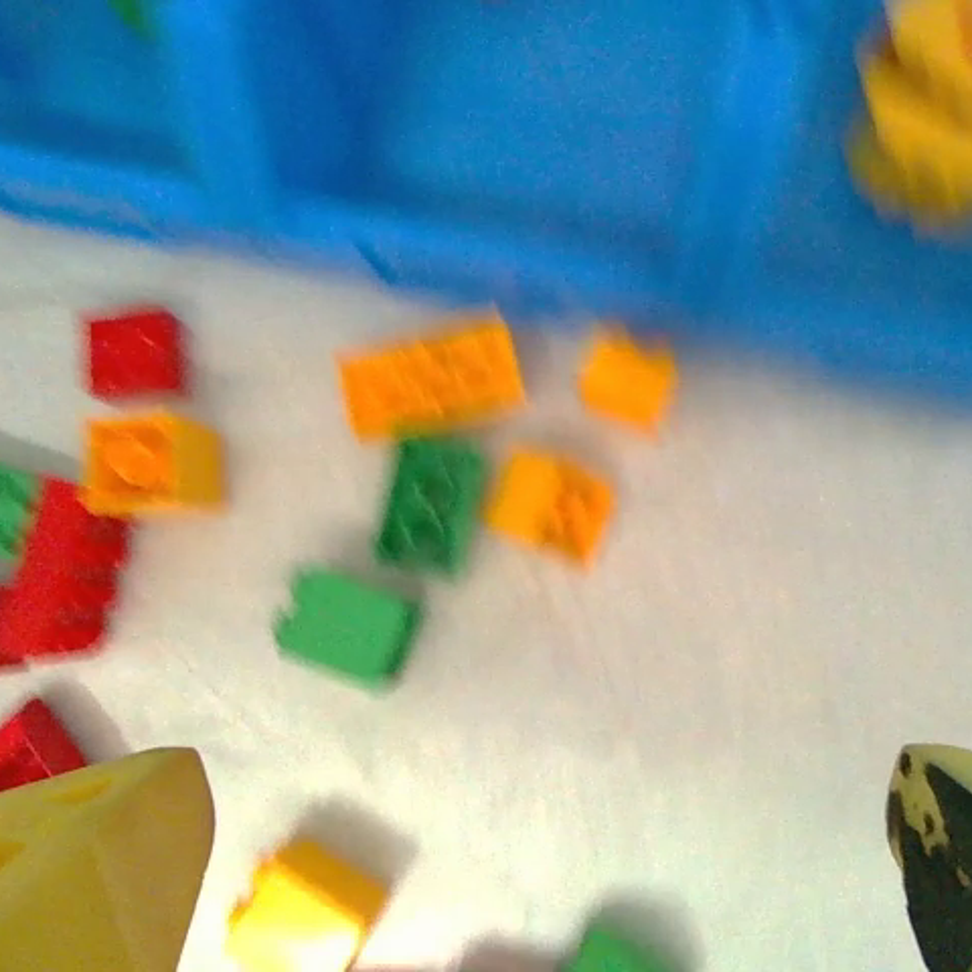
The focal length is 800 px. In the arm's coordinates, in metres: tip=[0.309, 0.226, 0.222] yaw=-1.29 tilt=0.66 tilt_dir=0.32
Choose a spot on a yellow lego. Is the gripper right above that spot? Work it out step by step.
Yellow lego: pixel (312, 910)
Where the gripper would land: (562, 697)
Gap right in the picture ≈ -0.081 m
Gap up in the picture ≈ -0.065 m
Picture right, in the arm's axes = (cos(yaw), sin(yaw)) = (cos(-1.29), sin(-1.29)) = (0.277, -0.961)
Picture up, in the arm's axes = (-sin(yaw), cos(yaw)) = (0.961, 0.277)
Move = gap right * picture right + gap up * picture up = -0.081 * (0.277, -0.961) + (-0.065) * (0.961, 0.277) = (-0.085, 0.060) m
New position = tip + move = (0.309, 0.226) + (-0.085, 0.060) = (0.224, 0.286) m
Length of the move = sqrt((-0.085)^2 + 0.060^2) = 0.104 m
Lined up (within 0.02 m)? 0.104 >= 0.02, so no
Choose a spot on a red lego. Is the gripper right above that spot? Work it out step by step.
Red lego: pixel (61, 596)
Where the gripper would land: (562, 697)
Gap right in the picture ≈ -0.176 m
Gap up in the picture ≈ 0.036 m
Picture right, in the arm's axes = (cos(yaw), sin(yaw)) = (cos(-1.29), sin(-1.29)) = (0.277, -0.961)
Picture up, in the arm's axes = (-sin(yaw), cos(yaw)) = (0.961, 0.277)
Move = gap right * picture right + gap up * picture up = -0.176 * (0.277, -0.961) + 0.036 * (0.961, 0.277) = (-0.014, 0.179) m
New position = tip + move = (0.309, 0.226) + (-0.014, 0.179) = (0.295, 0.405) m
Length of the move = sqrt((-0.014)^2 + 0.179^2) = 0.180 m
Lined up (within 0.02 m)? 0.180 >= 0.02, so no
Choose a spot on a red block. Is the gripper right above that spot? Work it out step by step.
Red block: pixel (29, 748)
Where the gripper would land: (562, 697)
Gap right in the picture ≈ -0.189 m
Gap up in the picture ≈ -0.016 m
Picture right, in the arm's axes = (cos(yaw), sin(yaw)) = (cos(-1.29), sin(-1.29)) = (0.277, -0.961)
Picture up, in the arm's axes = (-sin(yaw), cos(yaw)) = (0.961, 0.277)
Move = gap right * picture right + gap up * picture up = -0.189 * (0.277, -0.961) + (-0.016) * (0.961, 0.277) = (-0.068, 0.177) m
New position = tip + move = (0.309, 0.226) + (-0.068, 0.177) = (0.241, 0.403) m
Length of the move = sqrt((-0.068)^2 + 0.177^2) = 0.190 m
Lined up (within 0.02 m)? 0.190 >= 0.02, so no
